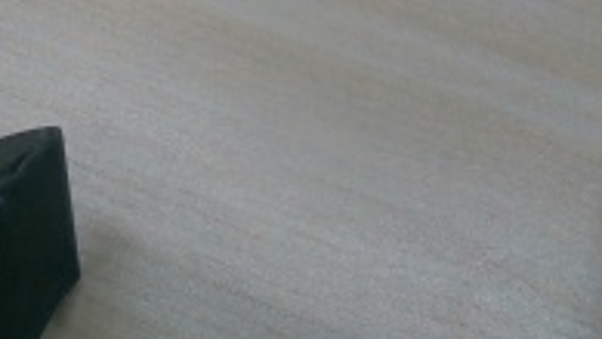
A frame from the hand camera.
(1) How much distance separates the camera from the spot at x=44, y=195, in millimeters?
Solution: From where the picture was taken, the spot at x=44, y=195 is about 78 millimeters away.
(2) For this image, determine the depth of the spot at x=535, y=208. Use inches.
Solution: Looking through the camera, the spot at x=535, y=208 is about 4.2 inches away.
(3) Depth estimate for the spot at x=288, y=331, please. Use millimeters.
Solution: The range from the camera to the spot at x=288, y=331 is 102 millimeters.
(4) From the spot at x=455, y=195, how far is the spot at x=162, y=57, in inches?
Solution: The 3D distance between the spot at x=455, y=195 and the spot at x=162, y=57 comes to 2.2 inches.
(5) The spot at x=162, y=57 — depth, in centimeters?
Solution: The estimated depth of the spot at x=162, y=57 from the camera is 11.9 centimeters.
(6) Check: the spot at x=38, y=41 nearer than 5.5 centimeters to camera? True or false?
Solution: false
